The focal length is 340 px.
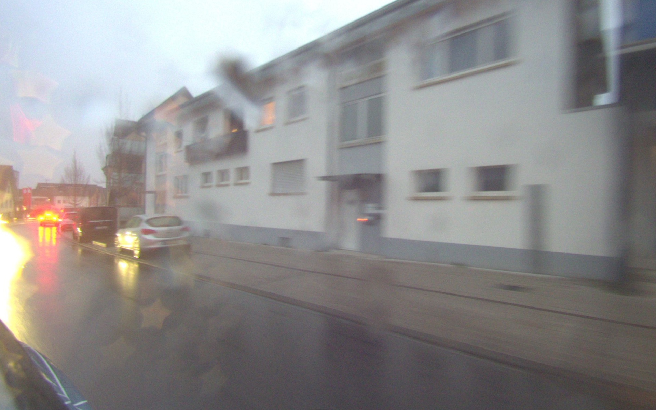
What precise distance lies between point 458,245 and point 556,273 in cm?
215

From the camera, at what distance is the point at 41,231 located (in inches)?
1697

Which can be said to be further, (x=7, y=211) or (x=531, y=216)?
(x=7, y=211)

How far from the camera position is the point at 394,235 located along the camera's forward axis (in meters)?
10.0

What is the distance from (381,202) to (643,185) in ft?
19.8

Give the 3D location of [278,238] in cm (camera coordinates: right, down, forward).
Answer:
(-181, 137, 1392)

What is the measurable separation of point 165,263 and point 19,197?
79.6 meters

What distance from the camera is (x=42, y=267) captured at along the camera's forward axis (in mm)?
9624

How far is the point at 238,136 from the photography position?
15.5 m

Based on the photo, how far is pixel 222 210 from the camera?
17077 millimetres

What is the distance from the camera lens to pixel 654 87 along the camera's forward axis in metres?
5.57

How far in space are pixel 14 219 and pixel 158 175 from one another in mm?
52154

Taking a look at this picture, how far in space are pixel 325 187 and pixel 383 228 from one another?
8.88 ft

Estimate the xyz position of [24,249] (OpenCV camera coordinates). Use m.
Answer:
(-12.61, 1.88, 14.43)

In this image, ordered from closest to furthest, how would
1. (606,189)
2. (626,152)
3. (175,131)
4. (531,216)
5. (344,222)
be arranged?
(626,152), (606,189), (531,216), (344,222), (175,131)

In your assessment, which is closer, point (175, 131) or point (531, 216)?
point (531, 216)

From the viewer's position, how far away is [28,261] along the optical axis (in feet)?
35.4

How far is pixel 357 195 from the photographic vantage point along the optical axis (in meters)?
11.4

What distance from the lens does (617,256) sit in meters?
6.55

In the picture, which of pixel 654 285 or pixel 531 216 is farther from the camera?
pixel 531 216

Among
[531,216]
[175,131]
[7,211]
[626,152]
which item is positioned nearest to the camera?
[626,152]

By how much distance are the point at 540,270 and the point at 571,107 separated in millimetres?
3404

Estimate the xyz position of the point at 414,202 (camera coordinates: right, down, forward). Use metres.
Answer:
(2.59, -0.05, 9.61)
